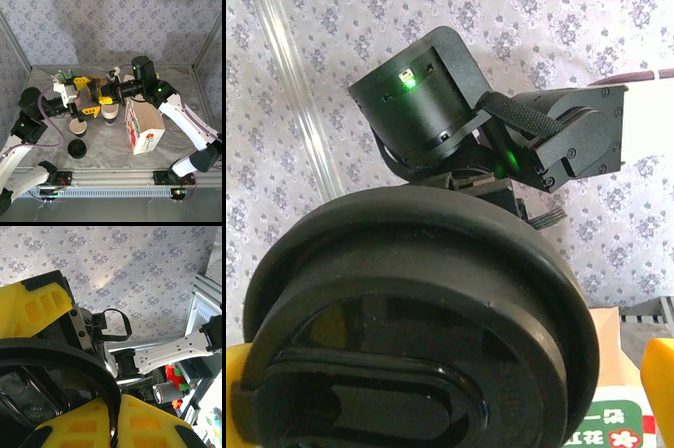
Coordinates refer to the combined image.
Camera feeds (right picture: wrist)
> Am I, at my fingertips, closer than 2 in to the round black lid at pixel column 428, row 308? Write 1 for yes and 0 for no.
1
